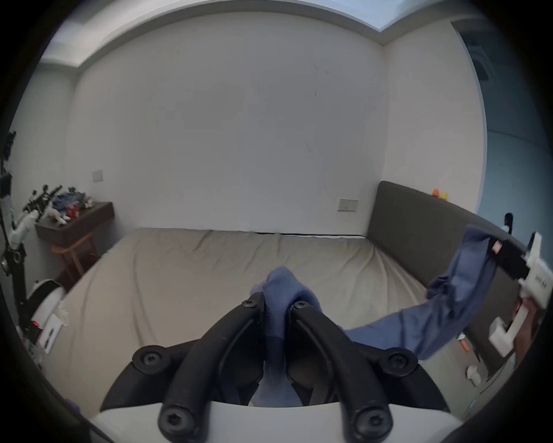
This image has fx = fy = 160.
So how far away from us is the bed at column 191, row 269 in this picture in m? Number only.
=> 0.740
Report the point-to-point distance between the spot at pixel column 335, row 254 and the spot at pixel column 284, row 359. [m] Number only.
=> 1.006
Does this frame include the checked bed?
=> nope
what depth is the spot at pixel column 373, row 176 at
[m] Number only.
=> 1.142
